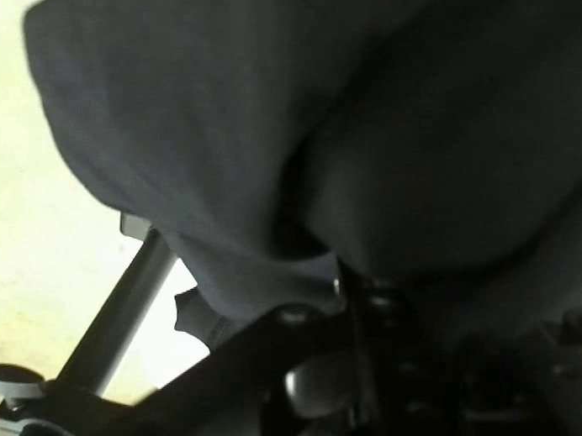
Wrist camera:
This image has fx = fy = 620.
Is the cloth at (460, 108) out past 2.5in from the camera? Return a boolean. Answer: True
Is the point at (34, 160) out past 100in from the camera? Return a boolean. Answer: False
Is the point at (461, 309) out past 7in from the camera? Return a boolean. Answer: False
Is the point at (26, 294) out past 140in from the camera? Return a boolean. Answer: False
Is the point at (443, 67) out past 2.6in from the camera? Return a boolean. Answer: True
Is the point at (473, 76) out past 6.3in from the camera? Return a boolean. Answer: False
